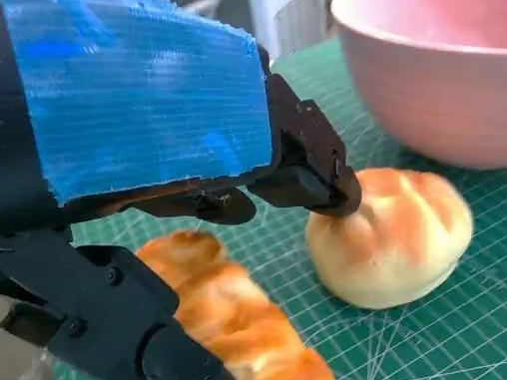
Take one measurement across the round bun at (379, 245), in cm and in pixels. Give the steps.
Actual span: about 7.9 cm
Edges: (330, 290), (448, 183)
Apparent span = sqrt((448 - 330)^2 + (290 - 183)^2) = 159 px
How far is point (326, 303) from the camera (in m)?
0.200
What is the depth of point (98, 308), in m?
0.077
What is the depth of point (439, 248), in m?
0.169
